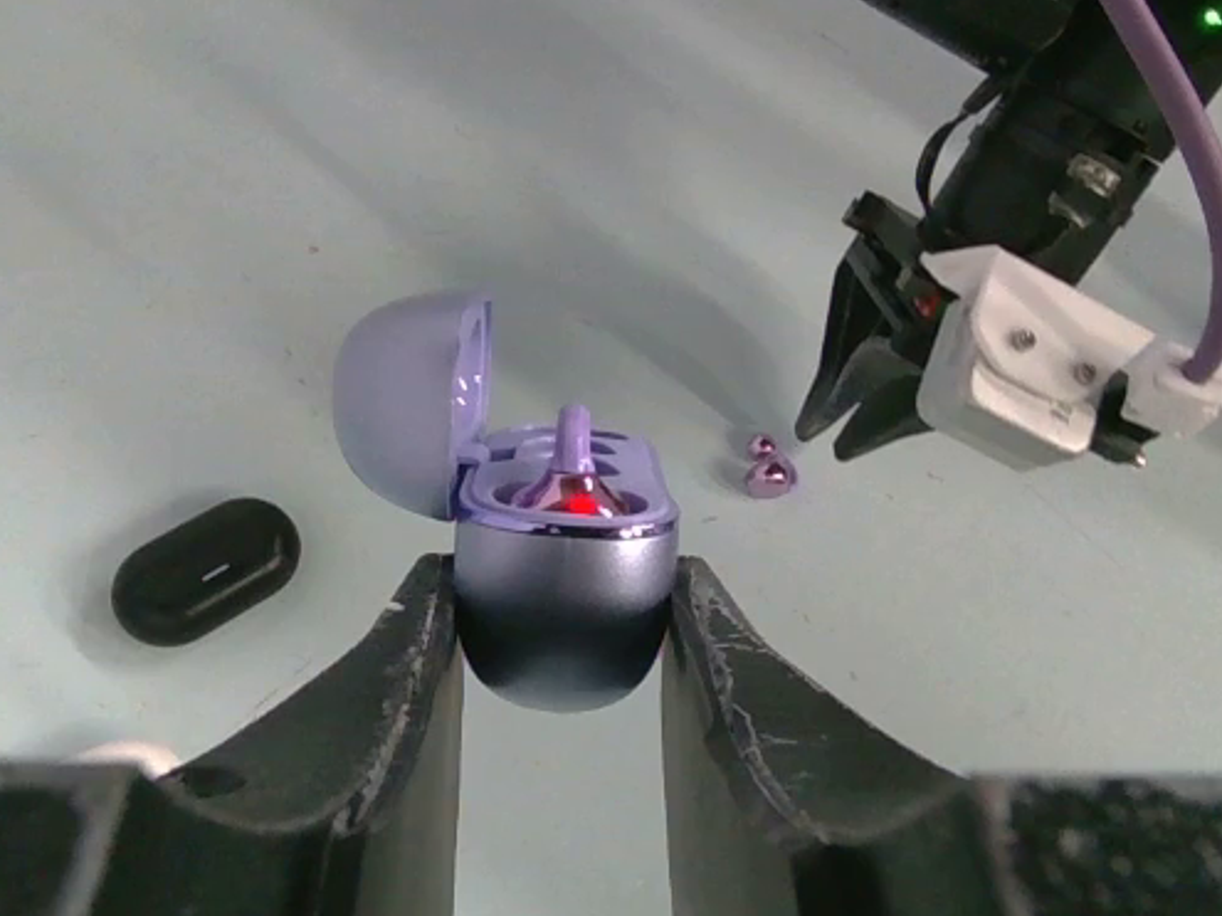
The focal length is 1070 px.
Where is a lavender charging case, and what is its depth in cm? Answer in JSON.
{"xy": [561, 574], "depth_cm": 12.0}
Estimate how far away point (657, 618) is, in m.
0.13
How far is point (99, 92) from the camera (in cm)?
50.4
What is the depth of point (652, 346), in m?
0.48
